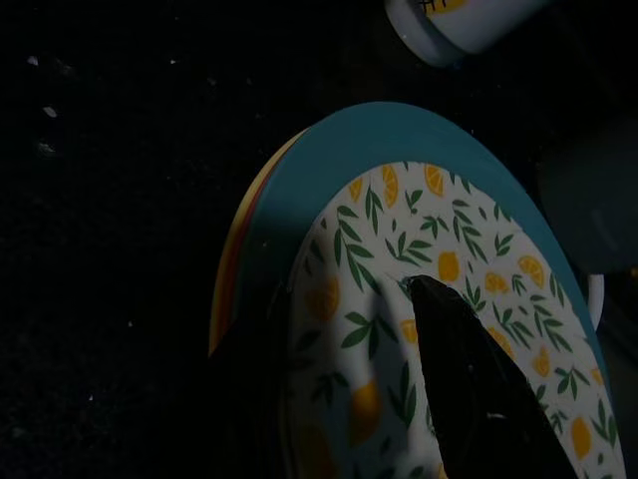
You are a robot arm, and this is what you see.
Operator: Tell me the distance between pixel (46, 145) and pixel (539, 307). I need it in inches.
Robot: 8.2
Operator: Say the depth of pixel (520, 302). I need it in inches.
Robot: 7.3
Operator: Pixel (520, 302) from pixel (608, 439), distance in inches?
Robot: 2.6
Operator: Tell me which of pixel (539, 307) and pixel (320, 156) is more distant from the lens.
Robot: pixel (539, 307)
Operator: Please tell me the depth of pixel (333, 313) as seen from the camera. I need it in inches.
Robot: 4.8
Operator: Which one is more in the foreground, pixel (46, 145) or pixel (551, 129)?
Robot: pixel (46, 145)
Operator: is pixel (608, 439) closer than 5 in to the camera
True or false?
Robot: False.
